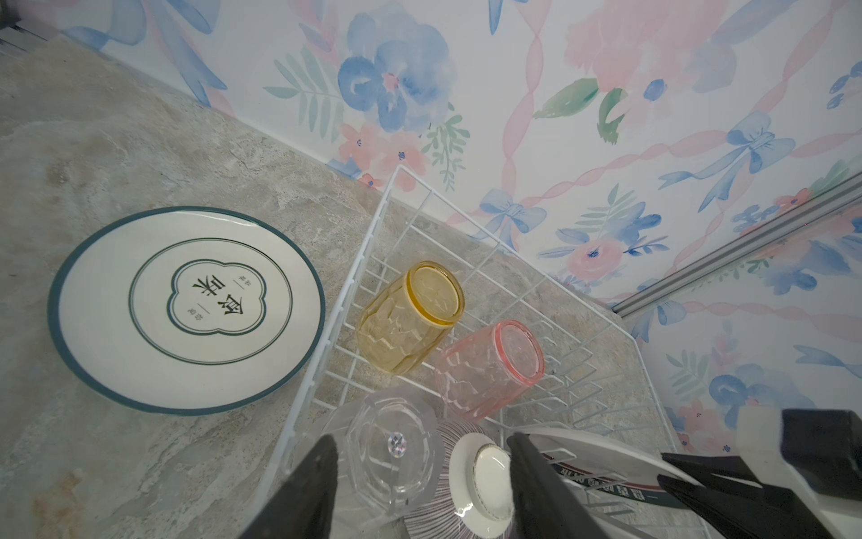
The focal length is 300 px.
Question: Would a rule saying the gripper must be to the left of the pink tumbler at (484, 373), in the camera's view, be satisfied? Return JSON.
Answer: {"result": "yes"}

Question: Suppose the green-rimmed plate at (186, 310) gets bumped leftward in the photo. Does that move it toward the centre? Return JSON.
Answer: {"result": "no"}

